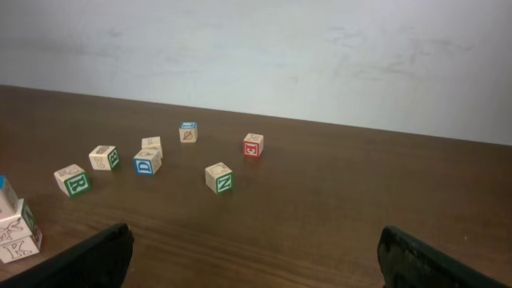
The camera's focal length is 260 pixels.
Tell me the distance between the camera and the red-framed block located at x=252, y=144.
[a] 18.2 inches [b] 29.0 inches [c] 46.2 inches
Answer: a
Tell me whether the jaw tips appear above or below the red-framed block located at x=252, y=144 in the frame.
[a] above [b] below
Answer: b
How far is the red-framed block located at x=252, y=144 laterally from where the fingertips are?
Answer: Left: 0.2 inches.
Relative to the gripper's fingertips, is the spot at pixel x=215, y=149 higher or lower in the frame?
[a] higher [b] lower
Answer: a
